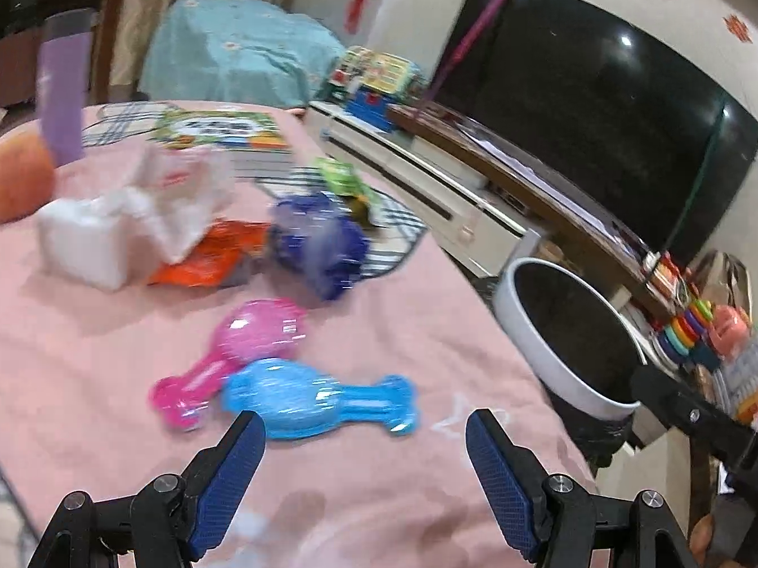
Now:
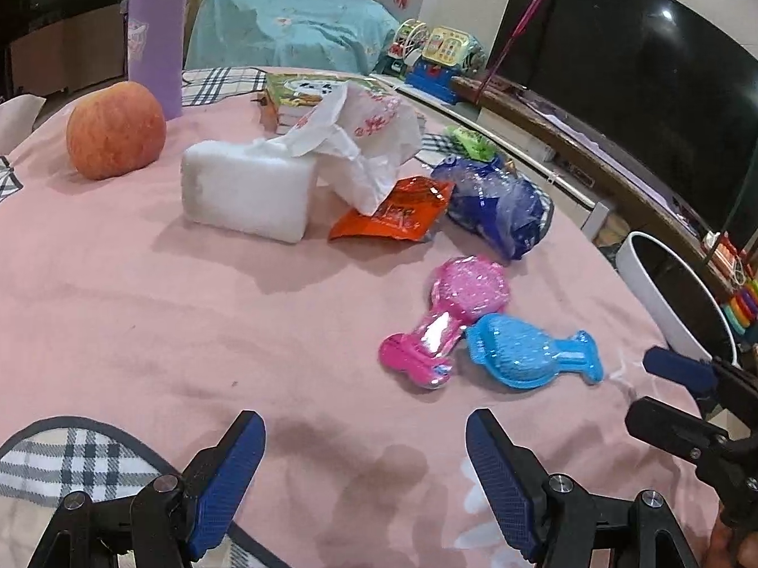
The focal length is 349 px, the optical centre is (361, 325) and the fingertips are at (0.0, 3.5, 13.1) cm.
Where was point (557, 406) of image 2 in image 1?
[329, 459]
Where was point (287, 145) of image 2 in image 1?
[100, 205]
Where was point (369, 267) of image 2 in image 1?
[170, 312]
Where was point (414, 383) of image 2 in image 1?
[169, 425]
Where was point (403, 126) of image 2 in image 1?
[215, 172]
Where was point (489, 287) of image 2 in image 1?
[272, 332]
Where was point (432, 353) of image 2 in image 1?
[193, 397]
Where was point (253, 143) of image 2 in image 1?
[83, 203]
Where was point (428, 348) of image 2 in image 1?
[191, 392]
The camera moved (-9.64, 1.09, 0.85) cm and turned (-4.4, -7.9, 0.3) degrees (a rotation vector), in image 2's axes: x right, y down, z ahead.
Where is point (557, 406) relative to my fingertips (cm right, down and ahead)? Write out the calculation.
Match in image 1: (329, 459)
Lens distortion: too large to triangulate
Estimated depth ≈ 16.3 cm
Right of the camera ≈ 10.5 cm
Down from the camera ≈ 4.4 cm
Offset = (right, down, depth) − fingertips = (10.5, 4.4, 16.3) − (0.0, 3.5, 13.1) = (10.5, 0.9, 3.2) cm
Between the fingers? no
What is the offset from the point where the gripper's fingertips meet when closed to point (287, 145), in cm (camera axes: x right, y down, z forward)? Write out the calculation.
Match in image 1: (100, 205)
Lens distortion: too large to triangulate
Estimated depth ≈ 16.6 cm
Right of the camera ≈ -4.0 cm
Down from the camera ≈ -9.6 cm
Offset = (right, down, depth) − fingertips = (-4.0, -9.6, 16.6) − (0.0, 3.5, 13.1) = (-4.0, -13.1, 3.5) cm
Between the fingers? no
